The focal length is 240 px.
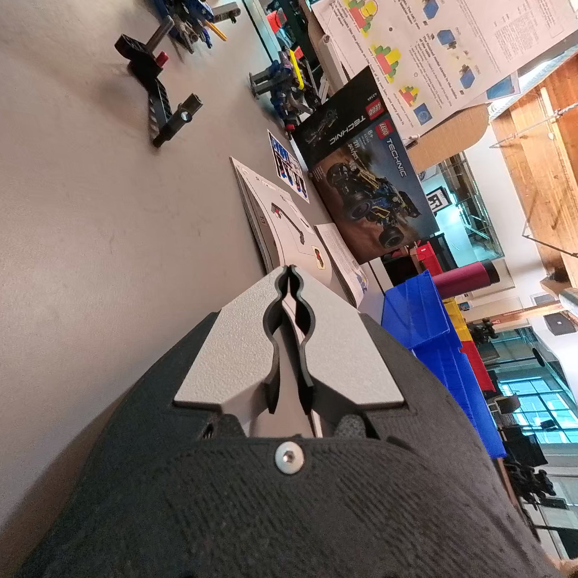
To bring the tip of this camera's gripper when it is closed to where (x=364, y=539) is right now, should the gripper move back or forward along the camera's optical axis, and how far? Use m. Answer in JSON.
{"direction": "back", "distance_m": 0.113}

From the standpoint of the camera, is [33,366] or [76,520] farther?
[33,366]

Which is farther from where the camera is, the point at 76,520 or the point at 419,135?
the point at 419,135

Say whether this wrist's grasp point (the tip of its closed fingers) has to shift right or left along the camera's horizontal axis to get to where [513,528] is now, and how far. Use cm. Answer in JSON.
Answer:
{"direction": "right", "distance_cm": 4.1}

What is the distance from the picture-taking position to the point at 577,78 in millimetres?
3419

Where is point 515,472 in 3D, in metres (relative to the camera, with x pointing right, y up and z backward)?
(2.100, -1.701, -2.248)

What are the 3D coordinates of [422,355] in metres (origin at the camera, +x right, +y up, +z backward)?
(0.331, -0.166, -0.602)

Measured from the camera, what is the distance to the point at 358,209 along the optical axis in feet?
1.343

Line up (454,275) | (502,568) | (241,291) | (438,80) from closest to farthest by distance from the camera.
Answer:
1. (502,568)
2. (241,291)
3. (438,80)
4. (454,275)

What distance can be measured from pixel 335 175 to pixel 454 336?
0.467 m

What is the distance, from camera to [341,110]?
0.366 metres

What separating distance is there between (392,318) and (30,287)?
1.507 ft

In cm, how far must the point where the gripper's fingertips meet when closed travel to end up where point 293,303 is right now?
6.8

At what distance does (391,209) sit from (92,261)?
399 millimetres

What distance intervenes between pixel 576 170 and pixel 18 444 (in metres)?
6.224

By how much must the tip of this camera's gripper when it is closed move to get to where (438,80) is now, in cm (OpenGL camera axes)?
(26.7, 35.9, -28.1)

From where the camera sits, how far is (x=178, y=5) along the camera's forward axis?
209 millimetres

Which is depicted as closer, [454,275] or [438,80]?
[438,80]

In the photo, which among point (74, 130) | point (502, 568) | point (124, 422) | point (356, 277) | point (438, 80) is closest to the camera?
point (502, 568)

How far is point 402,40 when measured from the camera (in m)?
0.426

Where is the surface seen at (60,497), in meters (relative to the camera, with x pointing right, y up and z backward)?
(-0.070, -0.064, -0.075)

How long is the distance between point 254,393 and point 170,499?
0.029 metres

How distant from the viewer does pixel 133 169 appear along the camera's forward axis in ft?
0.451

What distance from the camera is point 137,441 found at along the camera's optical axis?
5.6 centimetres

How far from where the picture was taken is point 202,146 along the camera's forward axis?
0.198 m

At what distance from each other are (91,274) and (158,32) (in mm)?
164

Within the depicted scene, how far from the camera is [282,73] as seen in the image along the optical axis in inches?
12.73
